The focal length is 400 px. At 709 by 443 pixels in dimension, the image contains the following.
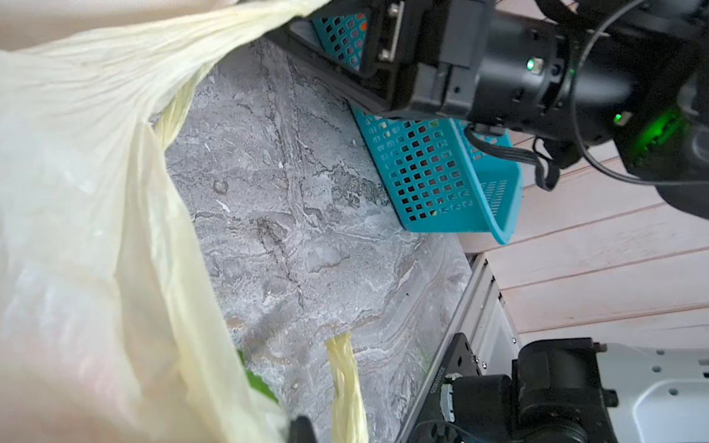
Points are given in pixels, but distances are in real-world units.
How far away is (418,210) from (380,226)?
0.05 m

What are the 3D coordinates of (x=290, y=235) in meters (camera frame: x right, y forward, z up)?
(-0.055, 0.324, -0.011)

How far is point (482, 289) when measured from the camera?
671mm

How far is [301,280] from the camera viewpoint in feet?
1.05

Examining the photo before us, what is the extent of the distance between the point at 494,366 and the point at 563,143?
0.43 metres

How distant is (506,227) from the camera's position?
463mm

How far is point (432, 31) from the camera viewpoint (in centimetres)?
19.7

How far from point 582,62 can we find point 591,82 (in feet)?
0.04

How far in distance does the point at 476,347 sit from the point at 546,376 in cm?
19.8

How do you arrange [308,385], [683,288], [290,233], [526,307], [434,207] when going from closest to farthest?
[308,385] < [290,233] < [434,207] < [683,288] < [526,307]

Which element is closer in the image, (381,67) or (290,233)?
(381,67)

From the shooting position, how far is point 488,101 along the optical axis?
226 millimetres

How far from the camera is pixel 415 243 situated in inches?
20.39

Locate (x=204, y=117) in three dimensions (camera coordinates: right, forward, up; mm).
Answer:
(-112, 279, 71)

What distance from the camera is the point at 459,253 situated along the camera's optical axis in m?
0.63

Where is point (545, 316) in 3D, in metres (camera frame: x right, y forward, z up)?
(0.305, 0.727, -0.146)

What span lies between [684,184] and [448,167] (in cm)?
21.3

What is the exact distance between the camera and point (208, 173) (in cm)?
26.8

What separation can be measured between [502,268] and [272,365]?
0.55m

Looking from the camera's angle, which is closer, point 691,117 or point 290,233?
point 691,117

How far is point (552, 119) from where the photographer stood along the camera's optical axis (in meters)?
0.24

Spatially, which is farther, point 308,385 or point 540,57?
point 308,385

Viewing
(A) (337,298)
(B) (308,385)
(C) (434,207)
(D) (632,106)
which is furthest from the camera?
(C) (434,207)
